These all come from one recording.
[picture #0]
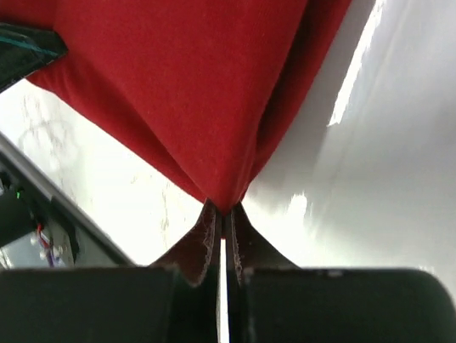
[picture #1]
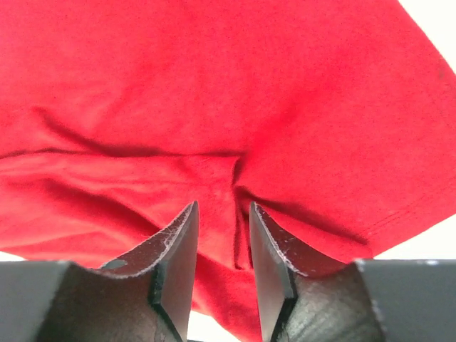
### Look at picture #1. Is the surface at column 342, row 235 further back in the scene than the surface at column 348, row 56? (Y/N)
Y

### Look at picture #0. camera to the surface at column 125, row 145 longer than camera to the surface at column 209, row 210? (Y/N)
Y

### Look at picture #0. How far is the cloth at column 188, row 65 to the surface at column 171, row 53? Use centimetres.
1.2 cm

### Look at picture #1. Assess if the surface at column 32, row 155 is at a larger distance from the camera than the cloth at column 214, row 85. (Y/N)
Y

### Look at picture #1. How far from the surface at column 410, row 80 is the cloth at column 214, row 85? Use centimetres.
11.5 cm

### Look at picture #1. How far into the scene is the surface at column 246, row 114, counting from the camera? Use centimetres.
17.9 cm

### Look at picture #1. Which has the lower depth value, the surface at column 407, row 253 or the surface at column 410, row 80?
The surface at column 410, row 80

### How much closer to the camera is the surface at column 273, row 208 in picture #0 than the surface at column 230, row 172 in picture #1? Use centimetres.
3.0 cm

